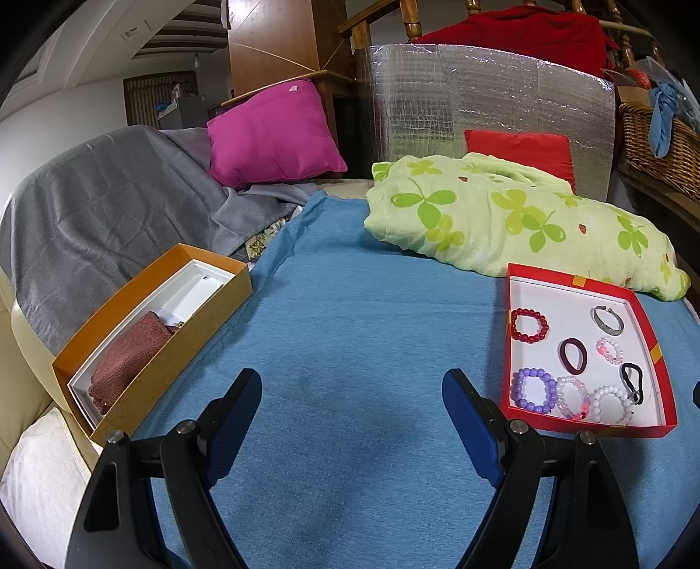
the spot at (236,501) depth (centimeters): 18.0
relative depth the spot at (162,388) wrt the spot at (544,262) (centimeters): -8.5
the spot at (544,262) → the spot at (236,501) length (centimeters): 53.8
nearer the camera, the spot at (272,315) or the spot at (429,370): spot at (429,370)
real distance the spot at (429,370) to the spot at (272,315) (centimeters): 23.4
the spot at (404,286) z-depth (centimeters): 40.6
